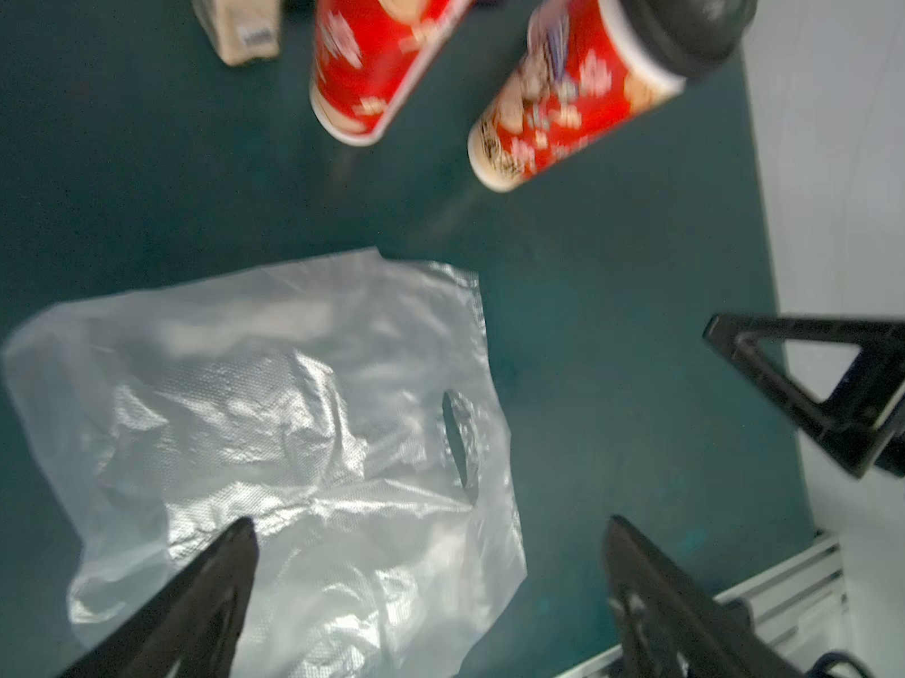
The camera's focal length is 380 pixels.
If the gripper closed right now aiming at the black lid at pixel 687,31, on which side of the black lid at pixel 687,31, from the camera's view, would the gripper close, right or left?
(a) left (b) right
a
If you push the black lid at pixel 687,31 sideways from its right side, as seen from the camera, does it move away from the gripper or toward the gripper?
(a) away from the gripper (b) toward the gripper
b
